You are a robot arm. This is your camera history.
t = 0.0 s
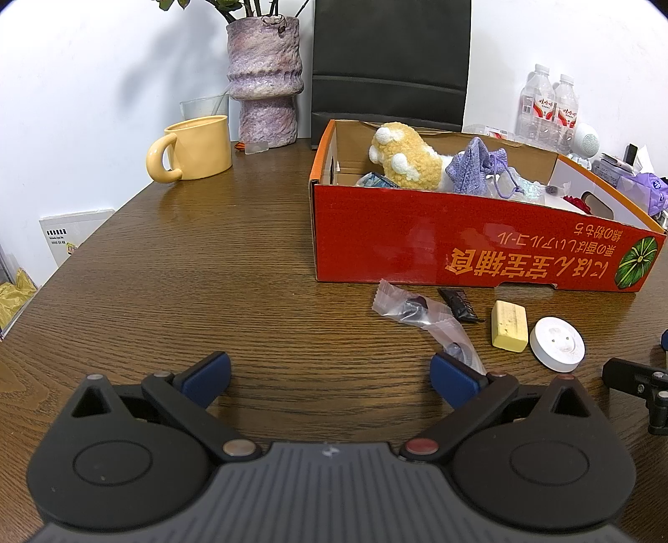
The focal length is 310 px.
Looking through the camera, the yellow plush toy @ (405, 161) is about 0.274 m away.
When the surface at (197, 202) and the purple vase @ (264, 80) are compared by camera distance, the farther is the purple vase @ (264, 80).
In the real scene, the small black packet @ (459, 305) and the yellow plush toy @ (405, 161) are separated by 0.156 m, point to point.
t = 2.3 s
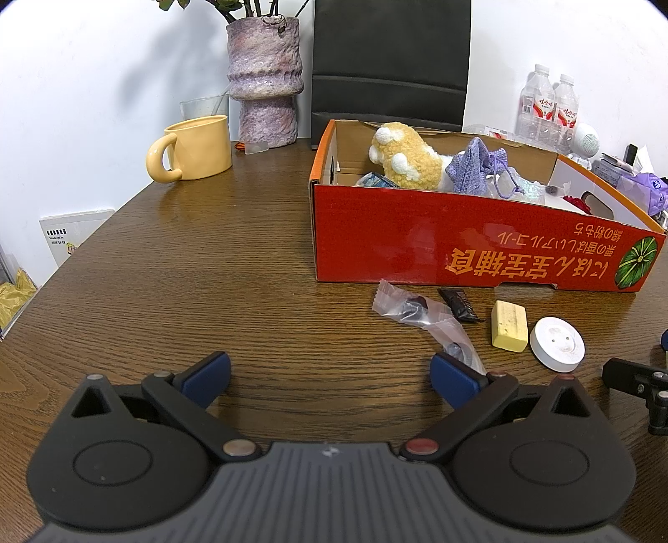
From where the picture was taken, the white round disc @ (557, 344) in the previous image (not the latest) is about 0.152 m away.
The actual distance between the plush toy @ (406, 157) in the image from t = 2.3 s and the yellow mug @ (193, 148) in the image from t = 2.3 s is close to 0.274 m.
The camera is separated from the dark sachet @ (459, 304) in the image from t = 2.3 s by 0.186 m.
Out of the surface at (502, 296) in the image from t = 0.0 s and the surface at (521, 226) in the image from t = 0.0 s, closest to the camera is the surface at (521, 226) in the image from t = 0.0 s.
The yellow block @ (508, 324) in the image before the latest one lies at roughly 0.162 m from the camera.
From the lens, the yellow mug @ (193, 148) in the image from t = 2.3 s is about 0.359 m away.
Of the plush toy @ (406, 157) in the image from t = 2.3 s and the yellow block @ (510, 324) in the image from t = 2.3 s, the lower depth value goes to the yellow block.
